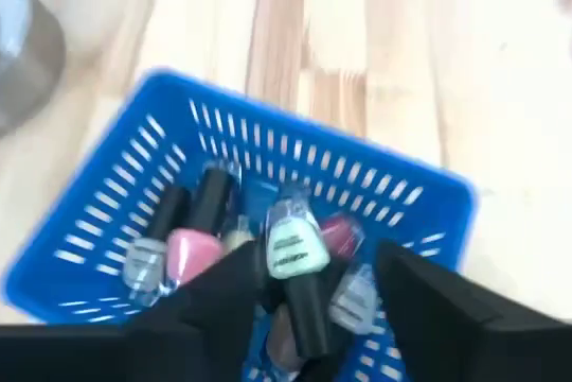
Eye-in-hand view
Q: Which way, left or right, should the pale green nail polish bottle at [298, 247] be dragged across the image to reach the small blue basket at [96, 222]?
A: left
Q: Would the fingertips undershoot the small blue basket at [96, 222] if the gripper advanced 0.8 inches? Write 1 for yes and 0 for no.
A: 1
